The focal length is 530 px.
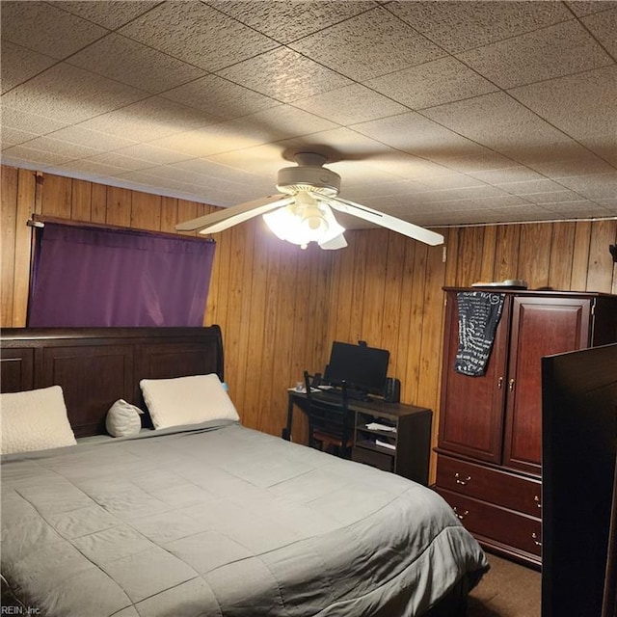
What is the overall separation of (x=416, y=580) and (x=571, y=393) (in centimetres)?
187

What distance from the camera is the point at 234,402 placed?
15.2 ft

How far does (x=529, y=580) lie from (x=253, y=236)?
10.7 ft

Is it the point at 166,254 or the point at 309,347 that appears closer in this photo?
the point at 166,254

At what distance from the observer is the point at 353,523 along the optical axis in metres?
2.26

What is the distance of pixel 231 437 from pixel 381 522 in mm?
1379

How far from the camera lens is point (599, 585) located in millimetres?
832

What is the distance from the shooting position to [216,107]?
1.99 metres

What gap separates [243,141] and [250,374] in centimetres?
270

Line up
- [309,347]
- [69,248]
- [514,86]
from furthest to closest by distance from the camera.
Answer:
[309,347] > [69,248] > [514,86]

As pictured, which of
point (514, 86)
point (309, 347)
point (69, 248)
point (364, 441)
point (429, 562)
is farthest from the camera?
point (309, 347)

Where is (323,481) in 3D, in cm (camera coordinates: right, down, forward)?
(8, 89, 272)

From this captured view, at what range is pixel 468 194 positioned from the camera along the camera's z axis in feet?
10.8

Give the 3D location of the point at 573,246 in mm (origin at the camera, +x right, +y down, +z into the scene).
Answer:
(1932, -454, 3869)

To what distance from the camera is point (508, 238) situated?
4.19 meters

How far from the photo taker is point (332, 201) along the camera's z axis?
2.57 m

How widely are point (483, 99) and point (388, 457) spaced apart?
119 inches

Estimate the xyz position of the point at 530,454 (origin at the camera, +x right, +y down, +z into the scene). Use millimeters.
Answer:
(1454, 956, 3469)

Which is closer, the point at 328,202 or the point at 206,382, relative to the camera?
the point at 328,202

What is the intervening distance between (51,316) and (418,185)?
96.7 inches

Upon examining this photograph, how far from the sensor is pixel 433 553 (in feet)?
7.99

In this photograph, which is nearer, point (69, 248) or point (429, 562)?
point (429, 562)

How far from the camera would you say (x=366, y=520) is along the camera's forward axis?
231cm
